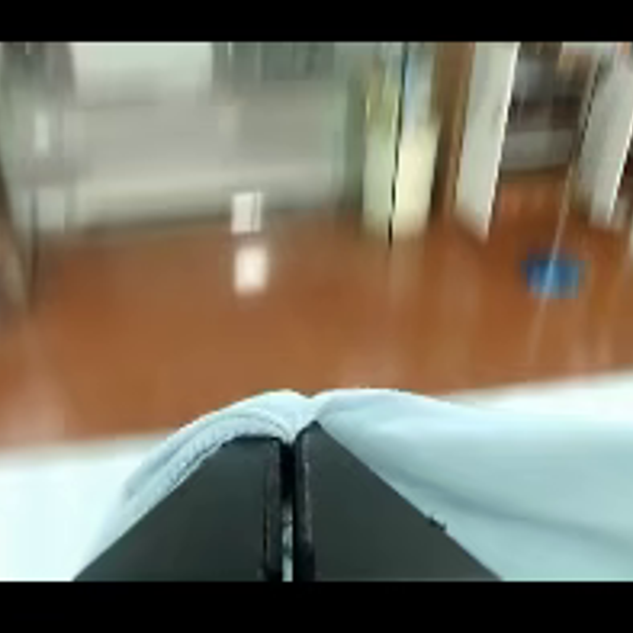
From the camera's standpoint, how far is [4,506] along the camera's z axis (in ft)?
2.97

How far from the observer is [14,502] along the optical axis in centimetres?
91.0

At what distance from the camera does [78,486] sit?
3.057ft

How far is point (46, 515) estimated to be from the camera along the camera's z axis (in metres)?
0.89

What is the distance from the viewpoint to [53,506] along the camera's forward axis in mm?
904

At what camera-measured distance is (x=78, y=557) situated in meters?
0.83
